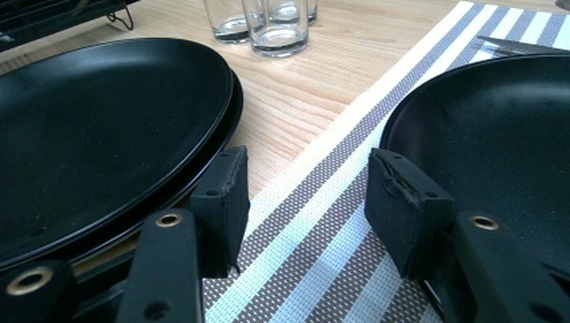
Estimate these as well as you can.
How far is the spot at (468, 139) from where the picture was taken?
I'd say 16.0 cm.
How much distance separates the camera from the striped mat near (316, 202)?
Around 15.4 cm.
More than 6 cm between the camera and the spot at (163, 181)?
yes
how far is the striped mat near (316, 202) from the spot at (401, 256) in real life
Estimated: 7.5 cm.
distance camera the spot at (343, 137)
About 18.7 cm from the camera.
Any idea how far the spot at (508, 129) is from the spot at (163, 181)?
It comes to 18.5 cm.
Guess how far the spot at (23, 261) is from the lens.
The camera is 10.8 cm from the spot at (23, 261).
